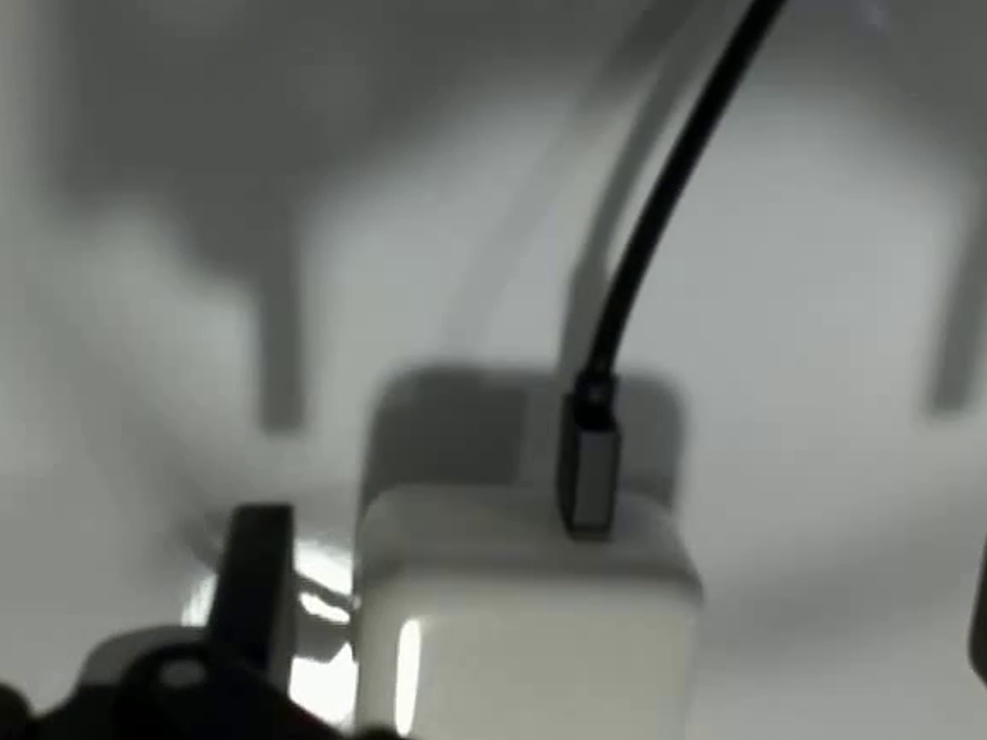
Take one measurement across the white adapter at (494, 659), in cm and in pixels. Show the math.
Physical size ~ 4.3 cm
Edge pixels: (356, 654), (691, 667)
Size in pixels = sqrt((691 - 356)**2 + (667 - 654)**2) = 335 px
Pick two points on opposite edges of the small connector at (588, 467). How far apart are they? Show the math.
Physical size ~ 2.1 cm
Edge pixels: (588, 376), (588, 538)
Size in pixels = 538 - 376 = 162 px
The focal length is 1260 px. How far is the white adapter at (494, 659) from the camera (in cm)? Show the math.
Depth = focal length * physical size / size in pixels = 1260 * 4.3 / 335 = 16.2 cm
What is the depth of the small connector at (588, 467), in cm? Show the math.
Depth = focal length * physical size / size in pixels = 1260 * 2.1 / 162 = 16.3 cm
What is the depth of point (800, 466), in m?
0.187
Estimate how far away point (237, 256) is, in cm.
17.3
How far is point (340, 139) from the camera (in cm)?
16.8
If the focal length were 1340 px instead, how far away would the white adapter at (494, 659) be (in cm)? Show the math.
Depth = focal length * physical size / size in pixels = 1340 * 4.3 / 335 = 17.2 cm
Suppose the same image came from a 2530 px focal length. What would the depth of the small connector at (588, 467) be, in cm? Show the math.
Depth = focal length * physical size / size in pixels = 2530 * 2.1 / 162 = 32.8 cm
